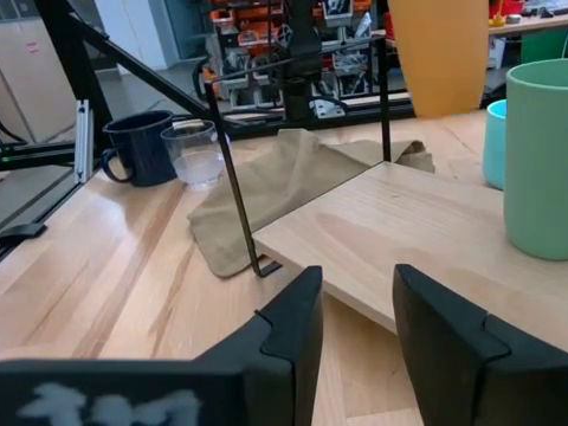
1. How far into the scene is the shelf board at (437, 255), counting from the camera? In m, please. No need to be exact. Format: JSON
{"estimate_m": 0.29}
2. Is it the spot at (238, 271) or the spot at (127, 129) that's farther from the camera? Format: JSON
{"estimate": "spot at (127, 129)"}
3. Estimate the distance between the camera and the spot at (217, 185). In m, please. No need to be exact. Format: JSON
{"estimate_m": 0.56}
4. Is the spot at (50, 117) more distant from the camera than 5 m? Format: JSON
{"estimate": false}
5. How far back from the lens is the spot at (342, 290)? In m, please. No need to be exact. Format: JSON
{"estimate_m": 0.27}
